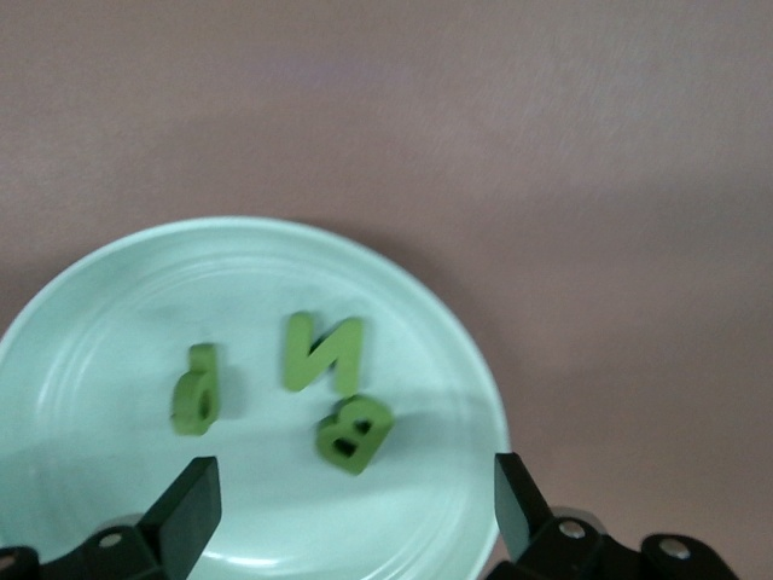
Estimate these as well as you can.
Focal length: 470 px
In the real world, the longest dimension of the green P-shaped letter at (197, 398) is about 0.034 m.
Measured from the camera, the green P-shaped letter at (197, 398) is 0.173 m away.
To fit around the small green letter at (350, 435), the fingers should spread 0.023 m.
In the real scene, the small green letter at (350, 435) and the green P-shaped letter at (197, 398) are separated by 0.061 m, point to point.
